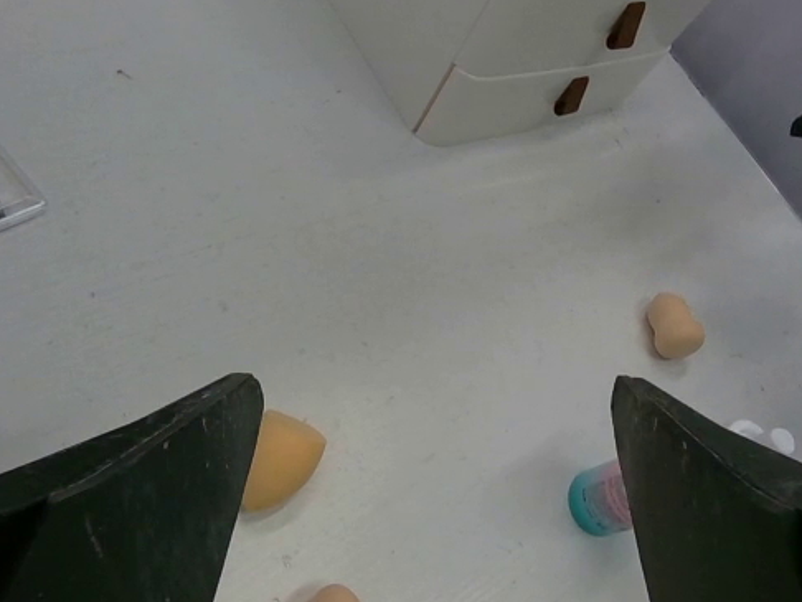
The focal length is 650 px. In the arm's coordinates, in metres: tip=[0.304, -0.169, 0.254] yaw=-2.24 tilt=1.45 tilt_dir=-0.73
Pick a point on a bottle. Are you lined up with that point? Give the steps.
Bottle: at (598, 505)
Spot straight below the gripper: (251, 567)
Error right in the picture ≈ 0.200 m
Error up in the picture ≈ 0.049 m
Picture right, in the arm's axes = (cos(yaw), sin(yaw)) = (cos(-2.24), sin(-2.24)) = (-0.620, -0.784)
Picture up, in the arm's axes = (-sin(yaw), cos(yaw)) = (0.784, -0.620)
Move = error right × picture right + error up × picture up = 0.200 × (-0.620, -0.784) + 0.049 × (0.784, -0.620) = (-0.086, -0.187) m
New position = tip + move = (0.304, -0.169) + (-0.086, -0.187) = (0.218, -0.356) m
Length of the move = √((-0.086)² + (-0.187)²) = 0.206 m
Lined up (within 0.02 m)? 0.206 ≥ 0.02, so no
